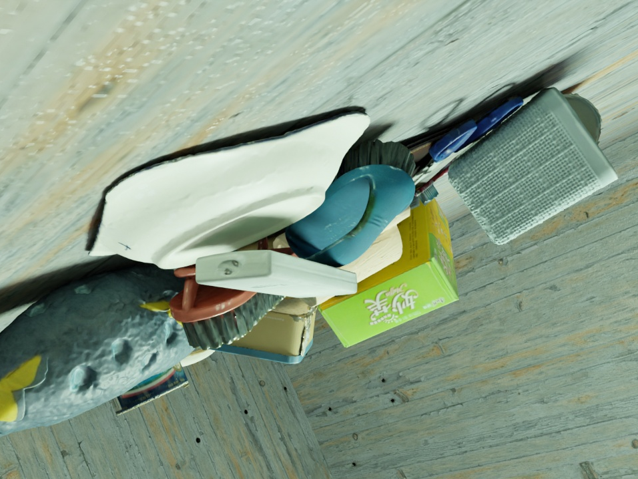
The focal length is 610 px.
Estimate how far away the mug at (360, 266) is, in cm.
59.7
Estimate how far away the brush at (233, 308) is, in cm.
47.8
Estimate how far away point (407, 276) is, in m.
0.77
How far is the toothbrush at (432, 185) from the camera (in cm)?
60.7
